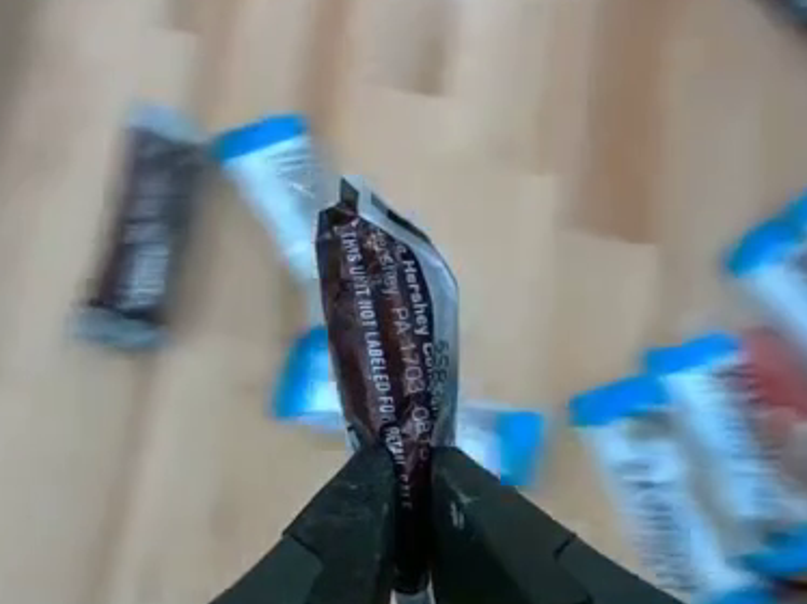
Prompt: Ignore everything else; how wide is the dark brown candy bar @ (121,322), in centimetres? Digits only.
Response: 2.5

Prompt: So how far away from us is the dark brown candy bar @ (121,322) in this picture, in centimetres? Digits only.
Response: 23.5

